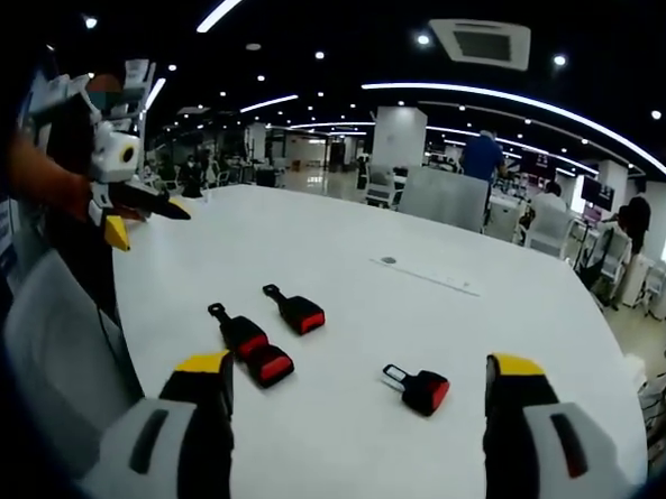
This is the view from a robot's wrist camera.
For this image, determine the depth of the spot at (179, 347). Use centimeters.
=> ~28.5 cm
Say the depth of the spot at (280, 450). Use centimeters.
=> ~17.4 cm
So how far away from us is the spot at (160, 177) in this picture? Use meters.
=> ~3.922 m
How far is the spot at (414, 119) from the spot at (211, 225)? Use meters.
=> ~5.248 m
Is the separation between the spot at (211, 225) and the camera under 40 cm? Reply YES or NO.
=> NO
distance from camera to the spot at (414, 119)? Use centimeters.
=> ~457.2 cm
